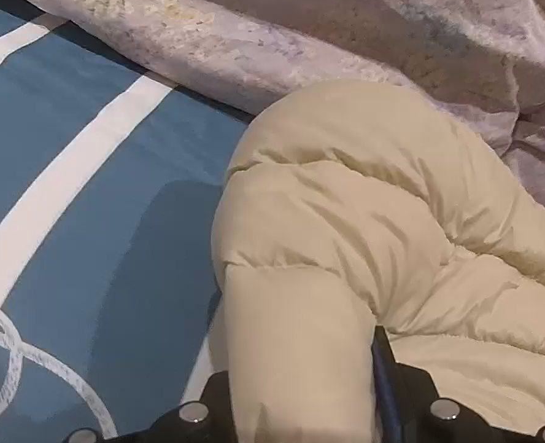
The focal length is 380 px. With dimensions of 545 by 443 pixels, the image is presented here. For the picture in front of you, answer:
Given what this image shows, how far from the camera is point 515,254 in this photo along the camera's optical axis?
14.9cm

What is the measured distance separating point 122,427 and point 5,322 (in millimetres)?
76

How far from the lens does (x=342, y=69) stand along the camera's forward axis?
0.26 metres

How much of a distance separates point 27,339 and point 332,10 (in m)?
0.27

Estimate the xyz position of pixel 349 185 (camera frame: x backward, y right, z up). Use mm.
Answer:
(-130, 27, 13)

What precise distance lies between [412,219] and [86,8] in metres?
0.28

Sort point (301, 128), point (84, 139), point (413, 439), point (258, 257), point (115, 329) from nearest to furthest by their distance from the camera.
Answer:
1. point (413, 439)
2. point (258, 257)
3. point (301, 128)
4. point (115, 329)
5. point (84, 139)

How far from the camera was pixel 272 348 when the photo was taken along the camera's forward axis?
9.7 centimetres

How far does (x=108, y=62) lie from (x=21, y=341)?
0.21 metres

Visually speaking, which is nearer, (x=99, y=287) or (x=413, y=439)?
(x=413, y=439)

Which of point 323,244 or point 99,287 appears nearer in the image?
point 323,244

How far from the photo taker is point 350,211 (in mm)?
124

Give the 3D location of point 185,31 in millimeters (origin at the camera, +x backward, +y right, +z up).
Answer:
(-247, -67, 139)

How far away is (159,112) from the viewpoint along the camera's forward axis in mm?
257

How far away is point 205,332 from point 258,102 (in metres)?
0.17

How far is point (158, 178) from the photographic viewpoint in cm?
22.9

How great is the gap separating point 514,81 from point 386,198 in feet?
0.73

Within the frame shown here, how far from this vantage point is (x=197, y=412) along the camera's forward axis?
80mm

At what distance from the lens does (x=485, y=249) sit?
5.67 inches

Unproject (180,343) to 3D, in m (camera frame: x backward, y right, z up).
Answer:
(-0.183, -0.048, -0.061)

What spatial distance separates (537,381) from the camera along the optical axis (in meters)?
0.13

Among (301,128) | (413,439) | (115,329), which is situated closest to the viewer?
(413,439)

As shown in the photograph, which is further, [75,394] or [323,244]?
[75,394]
